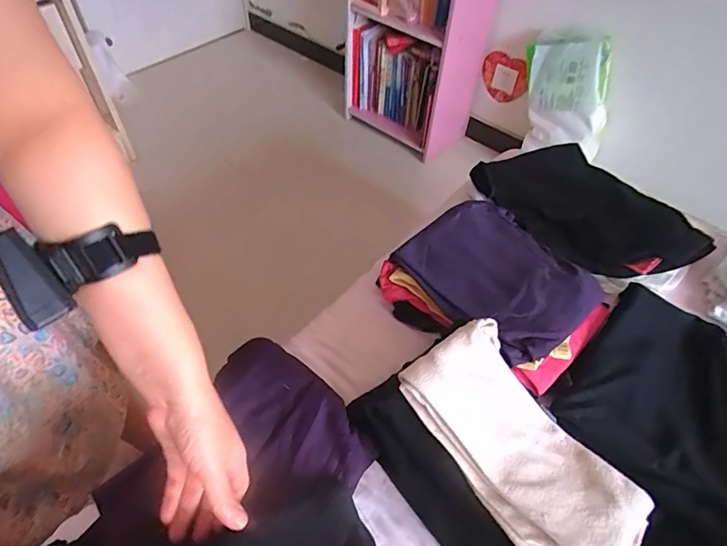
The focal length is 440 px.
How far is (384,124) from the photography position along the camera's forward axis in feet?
5.956

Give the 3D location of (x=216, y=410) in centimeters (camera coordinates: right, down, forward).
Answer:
(-12.6, 11.8, 38.2)

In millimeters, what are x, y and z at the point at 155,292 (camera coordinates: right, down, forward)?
(-167, 16, 356)

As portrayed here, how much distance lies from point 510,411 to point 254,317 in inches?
68.89

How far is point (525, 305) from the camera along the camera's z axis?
560mm

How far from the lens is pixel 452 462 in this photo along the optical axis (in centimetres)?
44.0

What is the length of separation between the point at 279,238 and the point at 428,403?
169.7cm

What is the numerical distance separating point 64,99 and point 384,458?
43.0cm

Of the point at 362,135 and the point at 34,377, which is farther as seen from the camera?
the point at 362,135

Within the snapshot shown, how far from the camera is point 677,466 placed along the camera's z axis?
0.480m

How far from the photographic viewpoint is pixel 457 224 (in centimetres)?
68.4

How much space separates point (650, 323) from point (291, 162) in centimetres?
168.6

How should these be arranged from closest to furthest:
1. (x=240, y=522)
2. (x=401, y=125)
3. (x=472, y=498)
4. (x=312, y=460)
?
(x=240, y=522) → (x=472, y=498) → (x=312, y=460) → (x=401, y=125)

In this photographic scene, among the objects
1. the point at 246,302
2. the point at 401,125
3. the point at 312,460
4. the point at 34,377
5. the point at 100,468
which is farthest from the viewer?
the point at 246,302

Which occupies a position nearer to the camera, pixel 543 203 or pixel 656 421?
pixel 656 421

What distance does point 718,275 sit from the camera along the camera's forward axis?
65.5 cm

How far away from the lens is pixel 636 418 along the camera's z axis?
1.709 ft

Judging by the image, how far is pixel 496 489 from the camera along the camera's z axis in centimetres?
42.0

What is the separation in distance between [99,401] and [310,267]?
4.537ft

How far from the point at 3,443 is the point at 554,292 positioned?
68.4 cm

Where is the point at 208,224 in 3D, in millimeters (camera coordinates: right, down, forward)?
(-737, -231, 2109)

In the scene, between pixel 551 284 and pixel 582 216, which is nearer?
pixel 551 284

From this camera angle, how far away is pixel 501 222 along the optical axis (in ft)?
2.267
